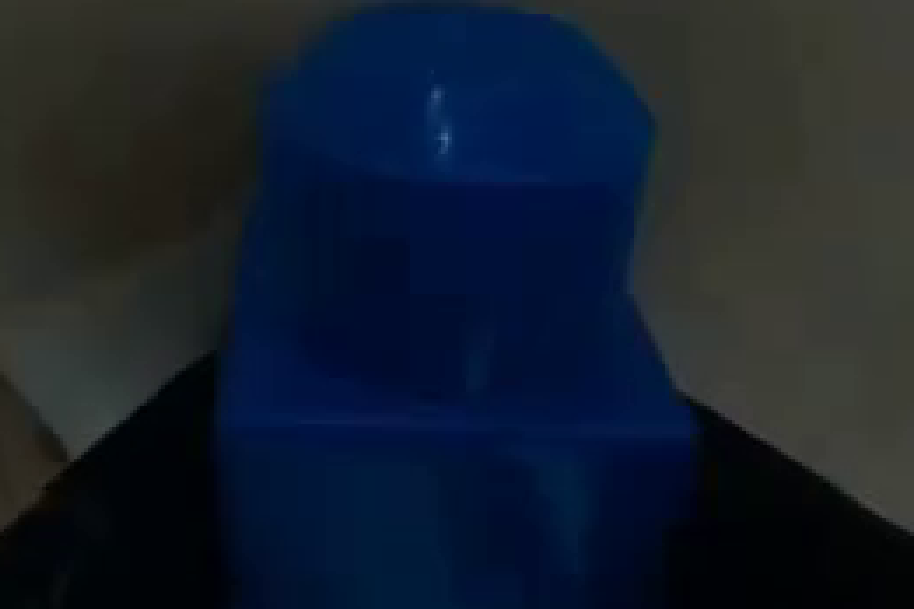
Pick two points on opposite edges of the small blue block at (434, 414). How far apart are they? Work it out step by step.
Physical span: about 3.2 cm
Edges: (215, 414), (691, 414)
Span in pixels = 691 - 215 = 476 px
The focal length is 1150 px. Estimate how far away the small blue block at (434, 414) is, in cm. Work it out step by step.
Distance = focal length * physical span / span in pixels = 1150 * 3.2 / 476 = 7.7 cm
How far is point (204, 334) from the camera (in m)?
0.10
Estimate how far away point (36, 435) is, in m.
0.11
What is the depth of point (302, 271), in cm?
8.3
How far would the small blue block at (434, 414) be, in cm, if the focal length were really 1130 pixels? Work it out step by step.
Distance = focal length * physical span / span in pixels = 1130 * 3.2 / 476 = 7.6 cm
